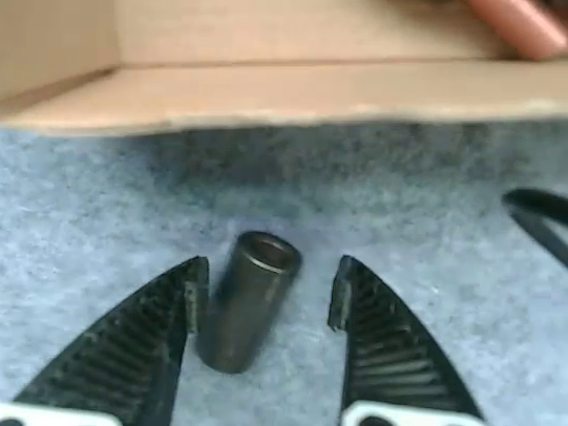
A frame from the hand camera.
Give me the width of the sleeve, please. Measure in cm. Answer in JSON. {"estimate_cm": 1.7}
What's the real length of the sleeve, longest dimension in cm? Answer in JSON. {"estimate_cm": 3.7}
